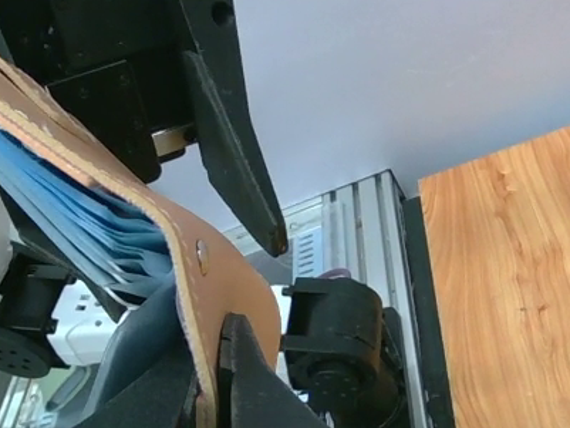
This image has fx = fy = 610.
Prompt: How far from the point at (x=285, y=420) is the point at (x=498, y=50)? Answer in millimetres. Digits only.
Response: 630

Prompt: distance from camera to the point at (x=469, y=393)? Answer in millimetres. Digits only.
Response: 508

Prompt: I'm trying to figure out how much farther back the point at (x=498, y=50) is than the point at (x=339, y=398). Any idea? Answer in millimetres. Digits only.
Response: 193

